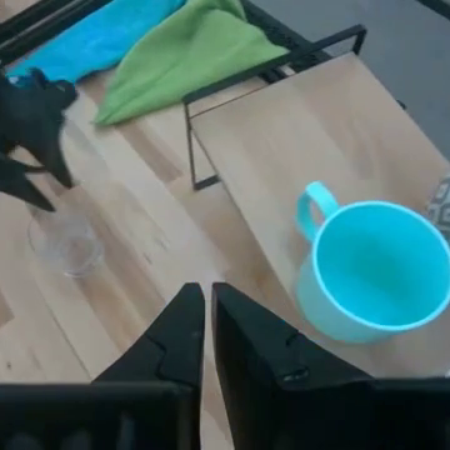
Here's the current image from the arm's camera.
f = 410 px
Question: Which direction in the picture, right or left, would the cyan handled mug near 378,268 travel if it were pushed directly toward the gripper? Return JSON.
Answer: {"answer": "left"}

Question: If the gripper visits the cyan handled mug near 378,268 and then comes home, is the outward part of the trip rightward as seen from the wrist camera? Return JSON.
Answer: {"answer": "yes"}

